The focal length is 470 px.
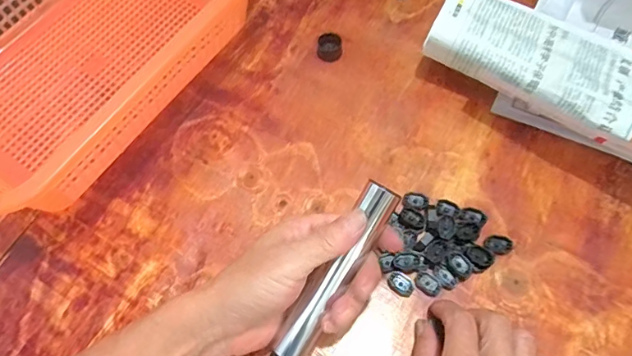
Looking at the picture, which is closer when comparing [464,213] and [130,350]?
[130,350]

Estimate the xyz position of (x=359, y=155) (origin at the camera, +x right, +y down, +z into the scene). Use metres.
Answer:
(0.041, -0.021, 0.437)

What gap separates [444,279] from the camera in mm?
378

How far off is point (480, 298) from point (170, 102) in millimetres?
337

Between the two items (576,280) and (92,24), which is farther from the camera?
(92,24)

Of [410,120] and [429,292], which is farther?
[410,120]

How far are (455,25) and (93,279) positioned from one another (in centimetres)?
38.1

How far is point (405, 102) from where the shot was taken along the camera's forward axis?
45.9cm

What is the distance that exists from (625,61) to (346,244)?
1.042 ft

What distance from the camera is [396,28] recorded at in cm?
49.9

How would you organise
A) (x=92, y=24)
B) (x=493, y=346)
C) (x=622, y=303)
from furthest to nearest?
(x=92, y=24)
(x=622, y=303)
(x=493, y=346)

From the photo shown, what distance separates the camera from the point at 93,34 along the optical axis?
0.500 metres

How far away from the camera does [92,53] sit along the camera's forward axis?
49.0 cm

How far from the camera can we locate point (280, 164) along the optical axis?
17.10 inches

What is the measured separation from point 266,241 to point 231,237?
9.3cm

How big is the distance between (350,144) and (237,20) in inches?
6.88

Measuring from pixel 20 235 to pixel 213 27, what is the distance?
25.4 cm

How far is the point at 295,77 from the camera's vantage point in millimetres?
476

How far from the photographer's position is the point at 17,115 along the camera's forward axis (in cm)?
46.2

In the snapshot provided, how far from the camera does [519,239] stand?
396 mm

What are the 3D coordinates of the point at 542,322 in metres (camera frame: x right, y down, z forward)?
(0.178, 0.114, 0.368)

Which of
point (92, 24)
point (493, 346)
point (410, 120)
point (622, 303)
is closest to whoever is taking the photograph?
point (493, 346)

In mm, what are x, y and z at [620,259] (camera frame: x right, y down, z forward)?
(251, 67, 387)
